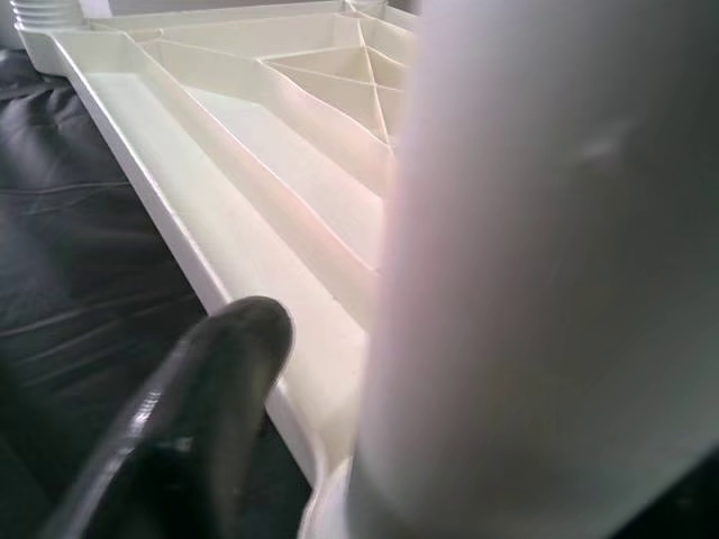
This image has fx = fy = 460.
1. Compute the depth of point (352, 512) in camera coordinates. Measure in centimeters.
about 7.7 cm
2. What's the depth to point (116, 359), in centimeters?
about 15.1 cm
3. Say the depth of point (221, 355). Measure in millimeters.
about 70 mm
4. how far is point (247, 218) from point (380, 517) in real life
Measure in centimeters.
about 13.7 cm
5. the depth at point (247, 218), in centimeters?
about 18.6 cm
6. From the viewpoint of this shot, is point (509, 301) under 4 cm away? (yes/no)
no
